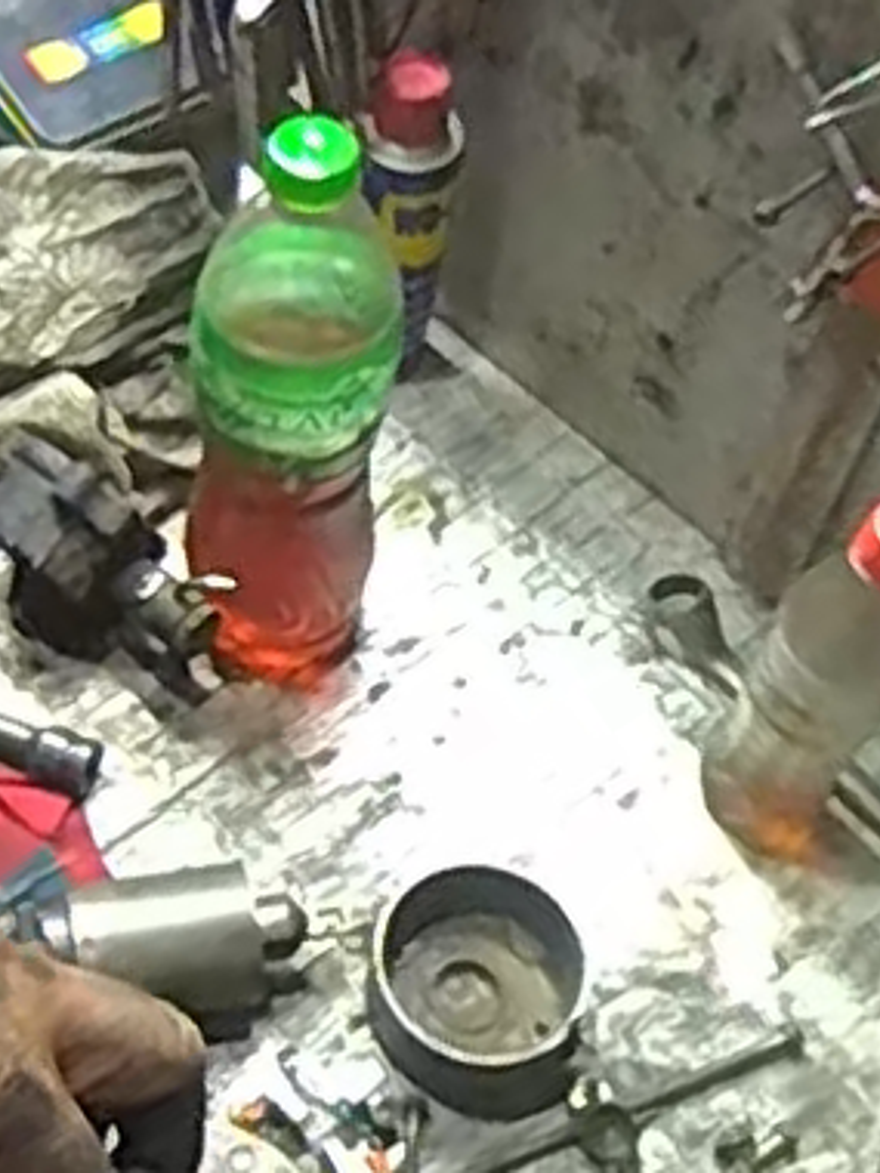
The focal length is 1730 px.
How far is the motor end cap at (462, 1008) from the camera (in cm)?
66.6
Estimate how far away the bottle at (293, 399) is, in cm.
69.1
